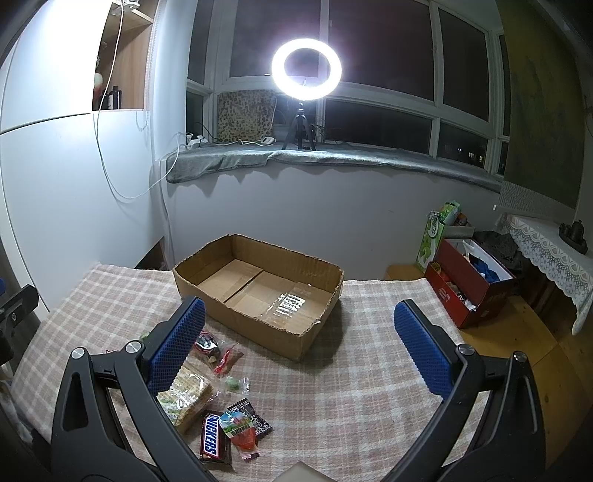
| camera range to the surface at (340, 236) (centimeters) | 87.3 |
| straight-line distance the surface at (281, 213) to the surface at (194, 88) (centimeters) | 89.4 |
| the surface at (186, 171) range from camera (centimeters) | 74.3 |
